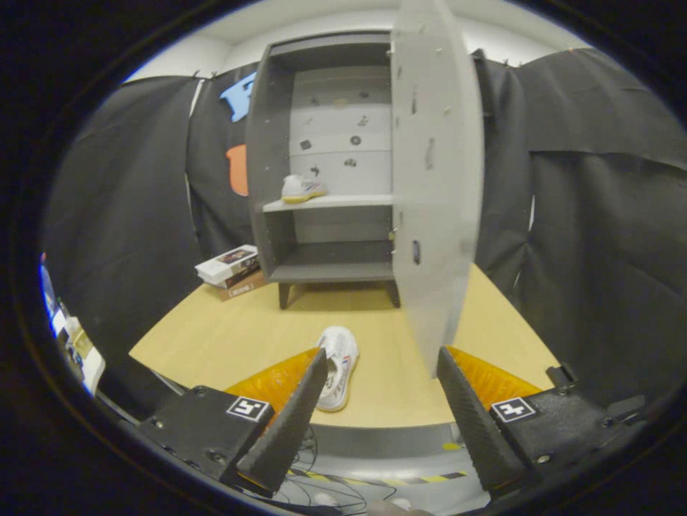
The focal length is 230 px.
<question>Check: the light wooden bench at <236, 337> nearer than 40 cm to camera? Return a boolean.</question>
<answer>False</answer>
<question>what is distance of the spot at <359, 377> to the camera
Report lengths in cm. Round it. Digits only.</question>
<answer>40</answer>
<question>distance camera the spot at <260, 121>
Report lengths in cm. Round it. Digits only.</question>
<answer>49</answer>
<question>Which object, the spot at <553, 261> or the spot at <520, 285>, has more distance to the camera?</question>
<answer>spot at <520, 285></answer>
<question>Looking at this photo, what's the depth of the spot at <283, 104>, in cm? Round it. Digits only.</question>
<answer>60</answer>
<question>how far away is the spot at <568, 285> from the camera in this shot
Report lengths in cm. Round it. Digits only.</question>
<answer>65</answer>
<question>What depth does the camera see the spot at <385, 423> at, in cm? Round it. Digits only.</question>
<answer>28</answer>
